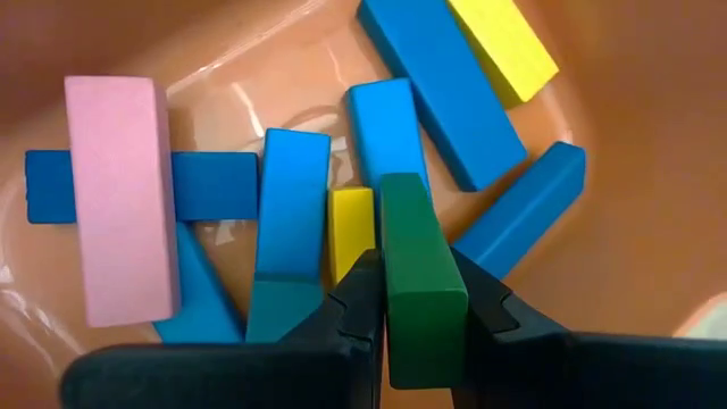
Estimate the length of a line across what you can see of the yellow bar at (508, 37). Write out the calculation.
Real size ~ 2.6 cm
Opposite edges: (479, 55), (530, 25)
Size in pixels = sqrt((530 - 479)**2 + (55 - 25)**2) = 59 px
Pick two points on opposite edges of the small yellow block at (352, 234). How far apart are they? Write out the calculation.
Real size ~ 1.6 cm
Opposite edges: (328, 236), (373, 234)
Size in pixels = sqrt((373 - 328)**2 + (236 - 234)**2) = 45 px
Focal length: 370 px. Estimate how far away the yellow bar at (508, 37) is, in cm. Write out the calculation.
Distance = focal length * real size / size in pixels = 370 * 2.6 / 59 = 16.3 cm
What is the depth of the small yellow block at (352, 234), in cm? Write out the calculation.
Distance = focal length * real size / size in pixels = 370 * 1.6 / 45 = 13.2 cm
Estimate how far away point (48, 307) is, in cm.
12.9
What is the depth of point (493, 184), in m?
0.169
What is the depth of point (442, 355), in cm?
7.2
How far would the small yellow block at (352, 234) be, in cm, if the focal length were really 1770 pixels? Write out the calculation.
Distance = focal length * real size / size in pixels = 1770 * 1.6 / 45 = 62.9 cm
